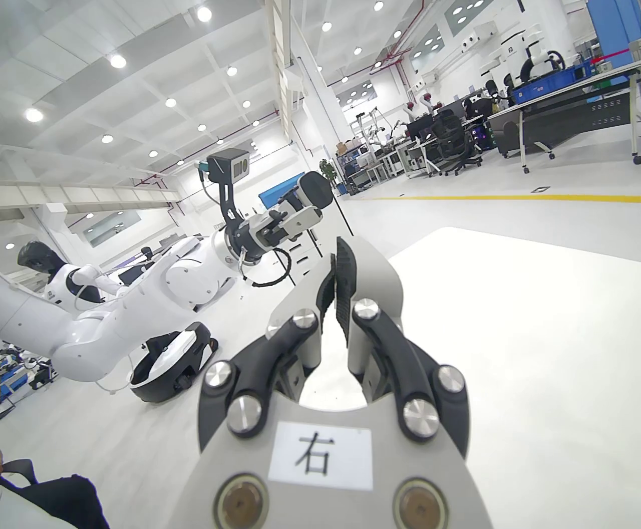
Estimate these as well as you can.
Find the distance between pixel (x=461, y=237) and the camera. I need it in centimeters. 56 cm
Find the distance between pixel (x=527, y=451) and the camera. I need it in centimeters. 18 cm
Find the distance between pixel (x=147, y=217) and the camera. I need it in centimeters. 591 cm
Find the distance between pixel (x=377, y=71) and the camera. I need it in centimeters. 639 cm
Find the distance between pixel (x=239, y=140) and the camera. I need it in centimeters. 642 cm
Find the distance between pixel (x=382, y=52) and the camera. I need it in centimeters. 638 cm
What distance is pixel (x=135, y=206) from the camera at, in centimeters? 579 cm
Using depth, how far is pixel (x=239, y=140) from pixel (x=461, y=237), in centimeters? 708 cm
